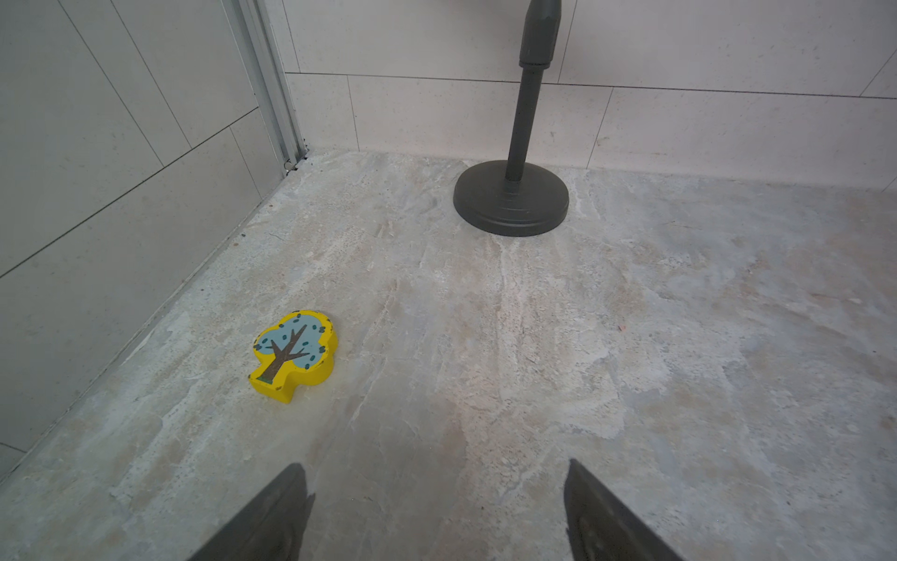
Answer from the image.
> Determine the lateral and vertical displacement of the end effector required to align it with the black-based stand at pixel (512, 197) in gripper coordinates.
right: 73 mm; up: 30 mm
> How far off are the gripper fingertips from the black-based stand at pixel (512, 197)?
254 mm
